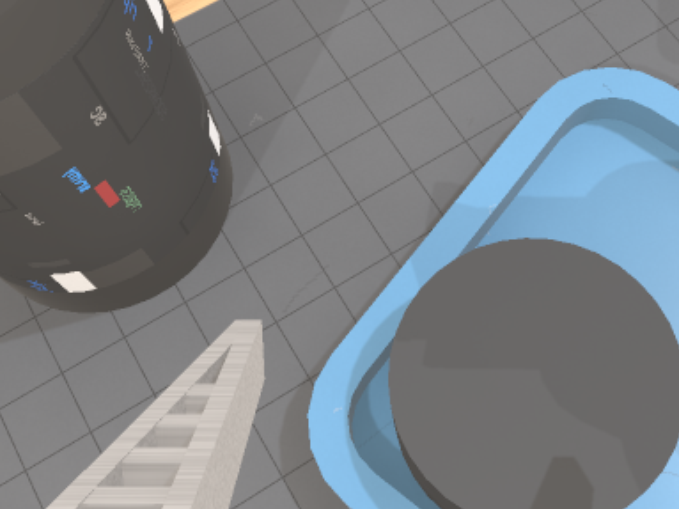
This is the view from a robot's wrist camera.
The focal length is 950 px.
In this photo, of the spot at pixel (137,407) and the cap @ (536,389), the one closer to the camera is the cap @ (536,389).
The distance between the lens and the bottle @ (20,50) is 13.3cm.
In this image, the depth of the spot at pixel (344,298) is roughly 21.5cm.
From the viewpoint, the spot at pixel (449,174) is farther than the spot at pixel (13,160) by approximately 7.2cm.
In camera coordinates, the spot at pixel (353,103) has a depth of 23.3cm.
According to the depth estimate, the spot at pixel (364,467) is 18.9cm from the camera.
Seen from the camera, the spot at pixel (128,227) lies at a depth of 18.8cm.
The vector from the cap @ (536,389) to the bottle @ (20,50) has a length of 10.4cm.
